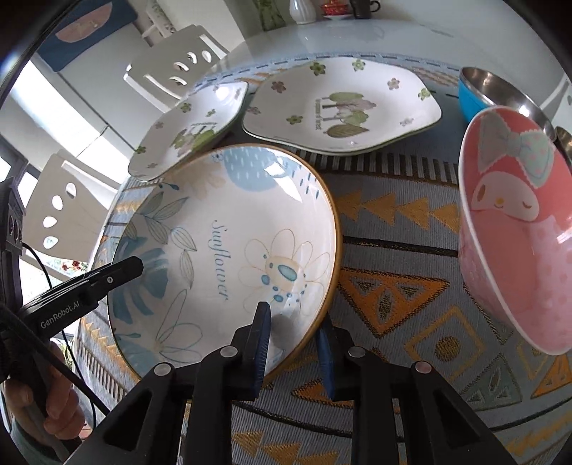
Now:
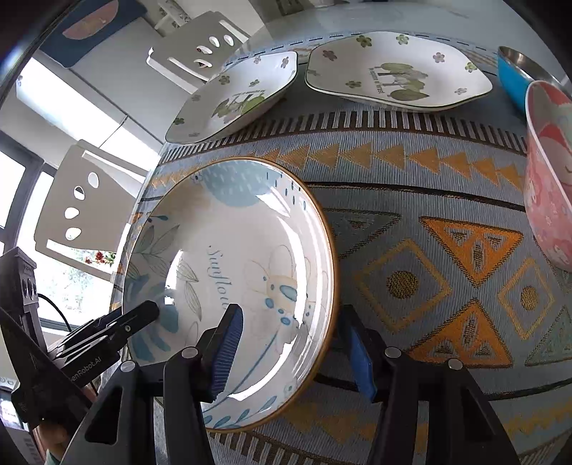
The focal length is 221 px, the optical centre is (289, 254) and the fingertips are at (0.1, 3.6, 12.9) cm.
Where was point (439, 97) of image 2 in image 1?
[380, 130]
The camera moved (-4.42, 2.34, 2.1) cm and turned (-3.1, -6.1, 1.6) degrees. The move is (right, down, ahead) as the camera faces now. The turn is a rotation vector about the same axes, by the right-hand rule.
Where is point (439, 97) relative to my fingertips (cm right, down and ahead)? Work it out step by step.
Match in image 1: (380, 130)
Lens distortion: too large to triangulate
Depth ~ 13.0 cm
Right of the camera ~ 14.1 cm
Down from the camera ~ -14.8 cm
Offset = (right, down, depth) - fingertips = (14.1, -14.8, 13.0) - (0.1, 3.6, 12.9) = (14.0, -18.4, 0.1) cm
Is that point where the fingertips would close? no
